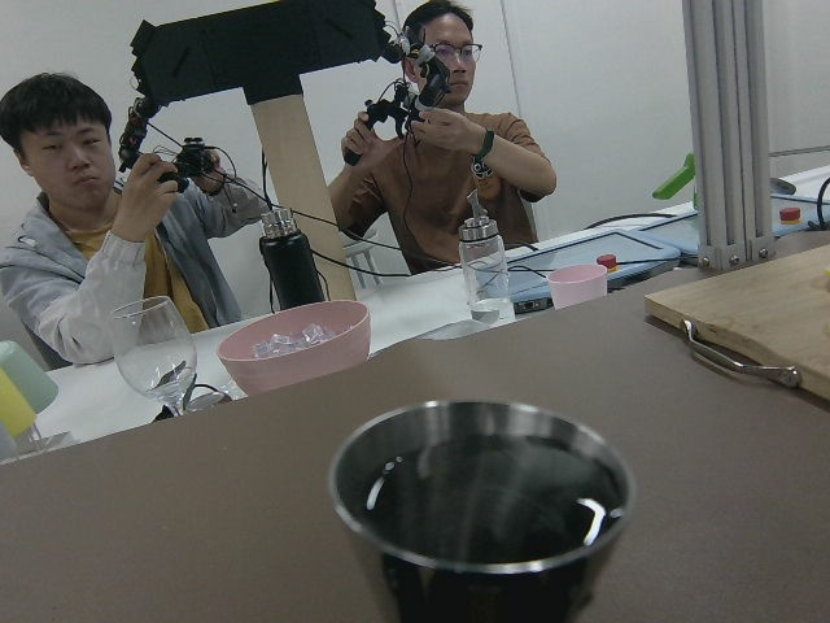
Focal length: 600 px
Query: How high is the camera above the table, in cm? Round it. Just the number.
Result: 22
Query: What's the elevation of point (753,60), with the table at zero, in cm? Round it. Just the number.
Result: 19
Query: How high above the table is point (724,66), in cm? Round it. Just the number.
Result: 19
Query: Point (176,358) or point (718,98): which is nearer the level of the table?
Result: point (176,358)
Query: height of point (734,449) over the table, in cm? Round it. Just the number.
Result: 0
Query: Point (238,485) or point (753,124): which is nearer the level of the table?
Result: point (238,485)
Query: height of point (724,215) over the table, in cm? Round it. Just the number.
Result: 5
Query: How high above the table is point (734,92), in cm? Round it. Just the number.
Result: 16
